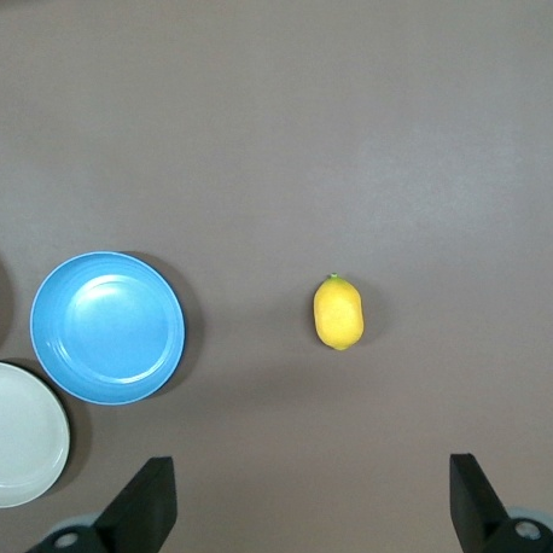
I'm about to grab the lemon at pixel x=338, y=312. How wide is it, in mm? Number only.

60

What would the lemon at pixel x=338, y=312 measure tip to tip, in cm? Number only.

9.1

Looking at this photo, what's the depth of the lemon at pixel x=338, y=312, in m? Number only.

0.554

